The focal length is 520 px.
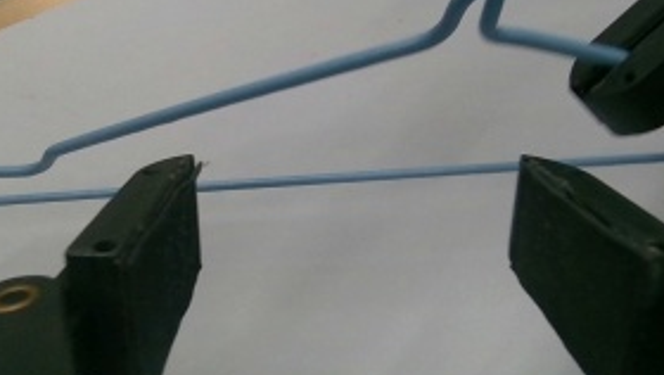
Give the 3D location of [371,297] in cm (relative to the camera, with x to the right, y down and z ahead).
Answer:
(1.7, 4.8, 23.0)

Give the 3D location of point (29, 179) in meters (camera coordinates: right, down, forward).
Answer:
(-0.166, -0.004, 0.272)

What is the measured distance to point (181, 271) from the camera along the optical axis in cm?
9.0

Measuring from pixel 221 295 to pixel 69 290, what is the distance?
0.163 metres

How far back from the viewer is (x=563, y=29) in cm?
37.9

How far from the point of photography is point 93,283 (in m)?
0.068

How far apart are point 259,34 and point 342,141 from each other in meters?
0.128

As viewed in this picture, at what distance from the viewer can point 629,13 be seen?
146mm

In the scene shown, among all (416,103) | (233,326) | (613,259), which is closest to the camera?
(613,259)

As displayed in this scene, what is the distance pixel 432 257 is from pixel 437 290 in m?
0.017

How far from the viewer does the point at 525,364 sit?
0.213 metres

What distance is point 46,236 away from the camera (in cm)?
24.7

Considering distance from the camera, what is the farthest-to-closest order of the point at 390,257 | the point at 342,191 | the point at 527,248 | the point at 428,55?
1. the point at 428,55
2. the point at 342,191
3. the point at 390,257
4. the point at 527,248

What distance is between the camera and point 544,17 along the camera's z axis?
0.391 metres

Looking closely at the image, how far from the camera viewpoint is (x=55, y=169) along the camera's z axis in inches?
10.90

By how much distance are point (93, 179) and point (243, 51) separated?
141 millimetres

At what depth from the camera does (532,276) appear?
0.320ft

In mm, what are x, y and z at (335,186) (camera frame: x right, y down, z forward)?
(1, -1, 274)

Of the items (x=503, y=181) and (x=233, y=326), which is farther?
(x=503, y=181)

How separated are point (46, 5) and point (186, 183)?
43.6cm

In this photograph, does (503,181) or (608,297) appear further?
(503,181)

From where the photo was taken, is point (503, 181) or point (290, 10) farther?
point (290, 10)

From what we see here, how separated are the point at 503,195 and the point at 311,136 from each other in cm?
10.9
